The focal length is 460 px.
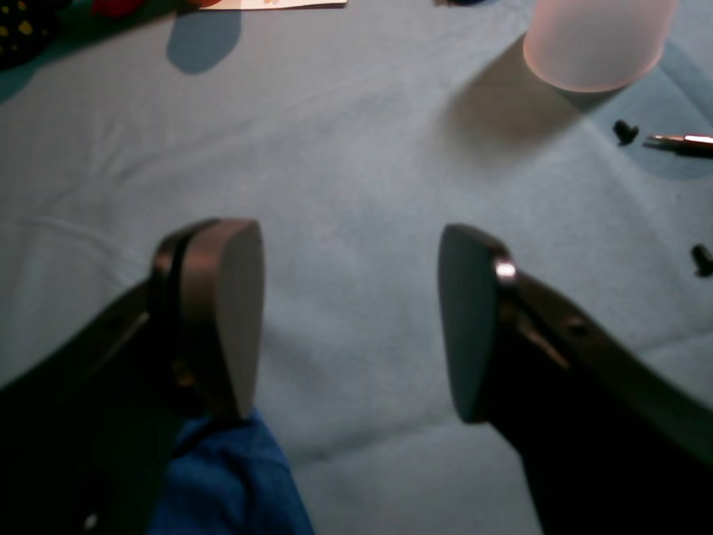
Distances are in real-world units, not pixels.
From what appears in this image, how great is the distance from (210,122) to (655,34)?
0.950ft

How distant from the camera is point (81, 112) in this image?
0.369 meters

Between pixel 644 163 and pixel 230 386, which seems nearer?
pixel 230 386

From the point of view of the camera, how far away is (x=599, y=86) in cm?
29.6

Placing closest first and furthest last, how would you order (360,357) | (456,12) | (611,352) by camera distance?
(611,352)
(360,357)
(456,12)

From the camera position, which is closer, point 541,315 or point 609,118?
point 541,315

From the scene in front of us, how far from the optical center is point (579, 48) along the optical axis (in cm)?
27.7

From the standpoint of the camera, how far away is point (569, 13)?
0.262m

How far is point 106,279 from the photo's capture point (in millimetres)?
296

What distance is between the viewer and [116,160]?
1.115ft

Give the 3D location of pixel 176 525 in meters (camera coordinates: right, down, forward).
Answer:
(-0.085, 0.121, 0.211)

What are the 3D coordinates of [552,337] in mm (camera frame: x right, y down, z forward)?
(31, 11, 74)

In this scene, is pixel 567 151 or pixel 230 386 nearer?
pixel 230 386

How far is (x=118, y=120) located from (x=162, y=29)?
0.100 meters

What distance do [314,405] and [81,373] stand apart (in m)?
0.184

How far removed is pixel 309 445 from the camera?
23.0 cm

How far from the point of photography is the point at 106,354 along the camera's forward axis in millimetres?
68

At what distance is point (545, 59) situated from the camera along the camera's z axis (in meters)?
0.298

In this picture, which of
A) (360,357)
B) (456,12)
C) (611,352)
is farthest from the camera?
(456,12)

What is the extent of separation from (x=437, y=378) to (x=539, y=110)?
0.609ft

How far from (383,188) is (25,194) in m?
0.269

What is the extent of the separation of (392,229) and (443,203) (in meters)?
0.035

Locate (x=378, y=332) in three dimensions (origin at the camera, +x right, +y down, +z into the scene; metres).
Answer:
(0.012, 0.036, 0.251)
